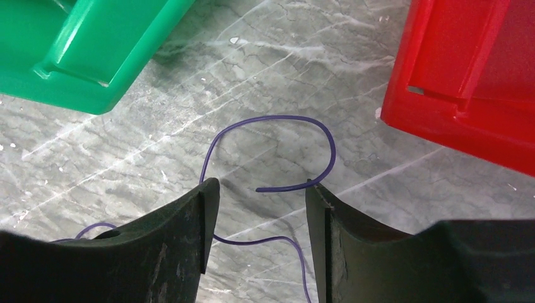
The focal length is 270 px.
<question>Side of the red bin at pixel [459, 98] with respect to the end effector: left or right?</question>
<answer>Right</answer>
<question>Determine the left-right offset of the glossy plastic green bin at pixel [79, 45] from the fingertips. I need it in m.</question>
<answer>Left 0.060 m</answer>
